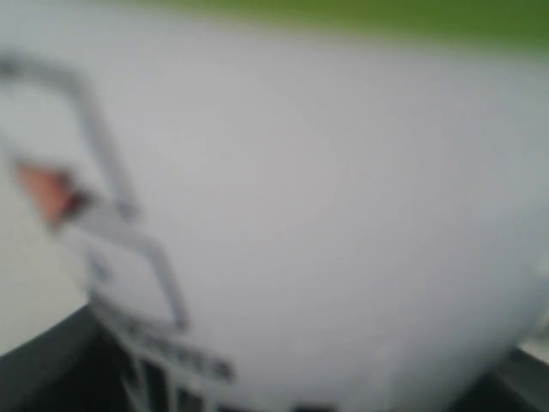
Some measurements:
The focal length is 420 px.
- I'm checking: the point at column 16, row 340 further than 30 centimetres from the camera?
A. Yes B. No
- B
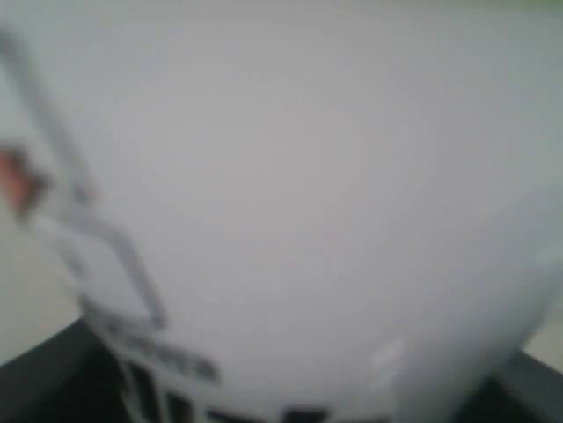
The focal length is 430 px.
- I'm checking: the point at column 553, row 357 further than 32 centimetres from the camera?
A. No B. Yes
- A
